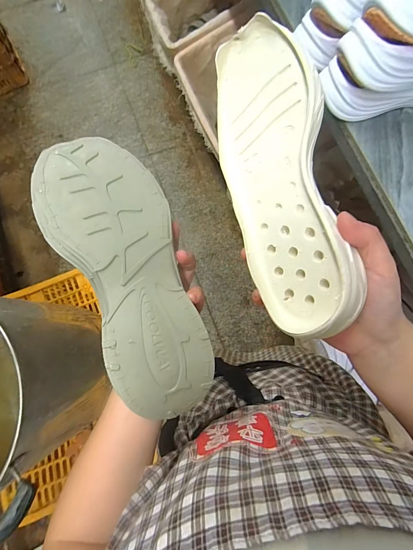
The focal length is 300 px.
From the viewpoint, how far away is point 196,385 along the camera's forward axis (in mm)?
246

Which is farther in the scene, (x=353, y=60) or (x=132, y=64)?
(x=132, y=64)

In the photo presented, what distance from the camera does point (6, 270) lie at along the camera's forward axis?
4.401 ft

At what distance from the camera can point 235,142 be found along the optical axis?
0.282 meters

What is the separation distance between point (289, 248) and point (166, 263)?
0.105m

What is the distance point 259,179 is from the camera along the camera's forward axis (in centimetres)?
26.5

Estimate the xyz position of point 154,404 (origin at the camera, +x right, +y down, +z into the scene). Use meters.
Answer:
(-0.042, 0.103, 0.238)

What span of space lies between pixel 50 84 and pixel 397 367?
211.6 centimetres

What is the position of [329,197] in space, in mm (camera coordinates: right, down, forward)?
(508, -321, 1233)

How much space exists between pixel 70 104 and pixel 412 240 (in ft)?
6.088

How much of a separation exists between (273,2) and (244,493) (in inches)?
28.97

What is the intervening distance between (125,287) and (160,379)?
0.080 metres

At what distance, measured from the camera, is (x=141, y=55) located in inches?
66.83

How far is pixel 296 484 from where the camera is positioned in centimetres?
18.4

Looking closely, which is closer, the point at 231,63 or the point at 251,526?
the point at 251,526

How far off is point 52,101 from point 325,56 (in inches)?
67.23

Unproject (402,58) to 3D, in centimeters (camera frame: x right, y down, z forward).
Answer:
(24.2, -26.7, 36.7)

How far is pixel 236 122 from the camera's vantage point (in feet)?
0.921

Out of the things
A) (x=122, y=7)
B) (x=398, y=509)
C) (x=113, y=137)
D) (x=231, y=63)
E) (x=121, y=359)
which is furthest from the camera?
(x=122, y=7)

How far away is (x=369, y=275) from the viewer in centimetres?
22.0

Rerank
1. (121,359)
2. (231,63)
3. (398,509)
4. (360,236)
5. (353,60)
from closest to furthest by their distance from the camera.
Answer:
(398,509) < (360,236) < (121,359) < (231,63) < (353,60)

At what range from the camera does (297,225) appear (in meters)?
0.238

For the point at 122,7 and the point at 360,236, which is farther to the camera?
the point at 122,7
